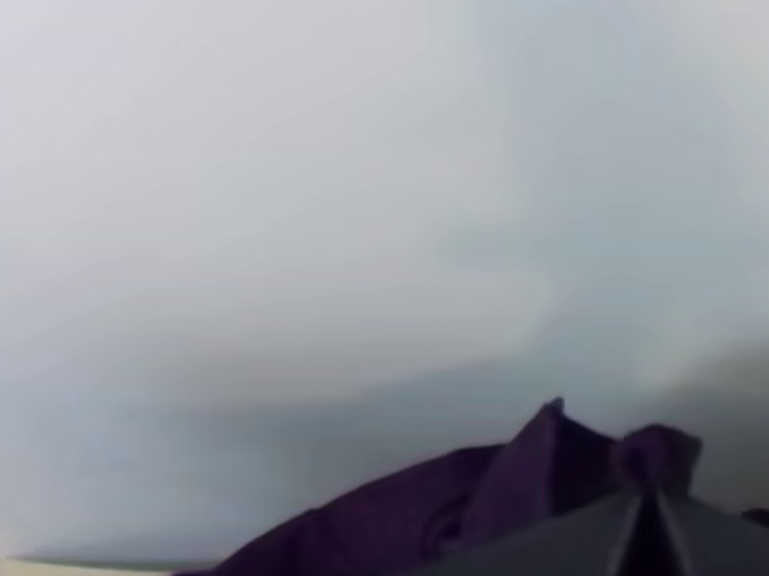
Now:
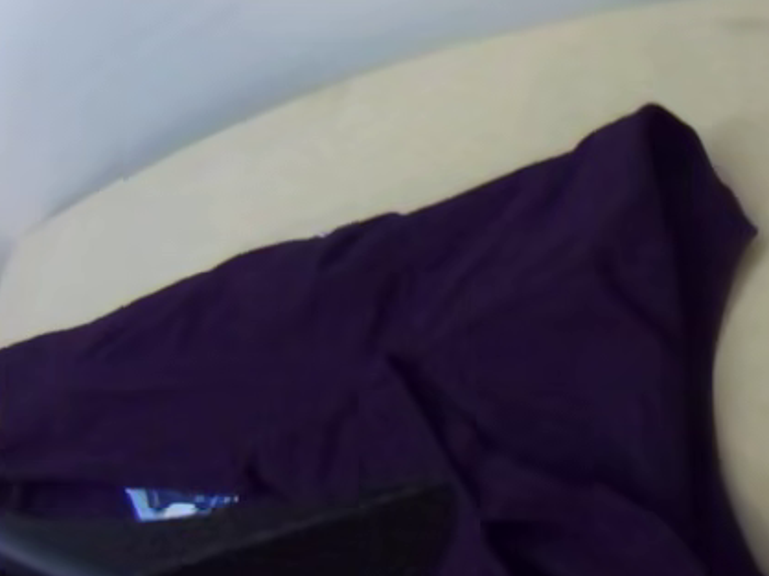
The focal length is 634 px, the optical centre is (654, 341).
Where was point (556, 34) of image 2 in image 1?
out of view
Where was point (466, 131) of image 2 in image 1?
out of view
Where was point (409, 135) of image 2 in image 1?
out of view
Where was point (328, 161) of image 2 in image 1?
out of view
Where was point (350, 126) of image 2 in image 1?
out of view
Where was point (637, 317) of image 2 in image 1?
out of view
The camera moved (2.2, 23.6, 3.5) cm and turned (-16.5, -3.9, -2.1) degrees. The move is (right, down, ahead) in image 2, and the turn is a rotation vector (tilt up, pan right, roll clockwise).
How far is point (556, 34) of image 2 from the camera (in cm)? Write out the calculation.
Match in image 1: out of view, so can't triangulate
Depth ~ 37.6 cm
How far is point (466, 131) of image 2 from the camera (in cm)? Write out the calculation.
Match in image 1: out of view, so can't triangulate
Depth ~ 34.8 cm
